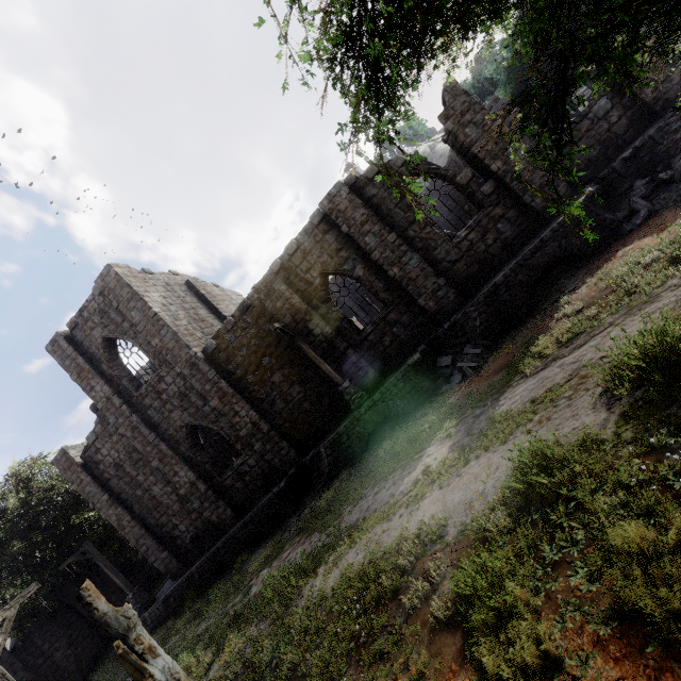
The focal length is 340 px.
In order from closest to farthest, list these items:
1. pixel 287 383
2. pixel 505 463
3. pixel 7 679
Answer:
pixel 505 463 < pixel 7 679 < pixel 287 383

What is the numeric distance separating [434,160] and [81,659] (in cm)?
8470

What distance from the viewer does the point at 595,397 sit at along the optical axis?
5.72m

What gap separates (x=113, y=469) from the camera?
706 inches

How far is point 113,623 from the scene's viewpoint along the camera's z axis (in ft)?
20.4

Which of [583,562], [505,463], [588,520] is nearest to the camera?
[583,562]

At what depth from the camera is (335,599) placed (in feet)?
23.1

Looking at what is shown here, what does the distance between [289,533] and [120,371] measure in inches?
463

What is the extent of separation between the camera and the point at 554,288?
11.3 m

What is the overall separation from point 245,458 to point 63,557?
15385mm

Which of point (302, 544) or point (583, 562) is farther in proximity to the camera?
point (302, 544)

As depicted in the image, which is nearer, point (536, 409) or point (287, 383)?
point (536, 409)

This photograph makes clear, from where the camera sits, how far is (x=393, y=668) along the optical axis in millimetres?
4730

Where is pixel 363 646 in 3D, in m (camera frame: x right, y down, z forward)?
(0.37, 4.92, 5.47)

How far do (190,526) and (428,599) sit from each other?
16.5 metres

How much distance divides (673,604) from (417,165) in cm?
1397

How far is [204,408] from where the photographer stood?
650 inches

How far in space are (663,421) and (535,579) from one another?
2672mm

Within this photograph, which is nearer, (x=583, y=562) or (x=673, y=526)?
(x=673, y=526)

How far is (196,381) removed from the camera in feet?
52.6

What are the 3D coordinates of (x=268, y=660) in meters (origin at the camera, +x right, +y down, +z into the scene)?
(-1.51, 6.73, 7.16)

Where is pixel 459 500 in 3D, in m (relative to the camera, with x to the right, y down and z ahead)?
(2.22, 2.99, 6.37)

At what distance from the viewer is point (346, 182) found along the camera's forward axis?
13867 mm
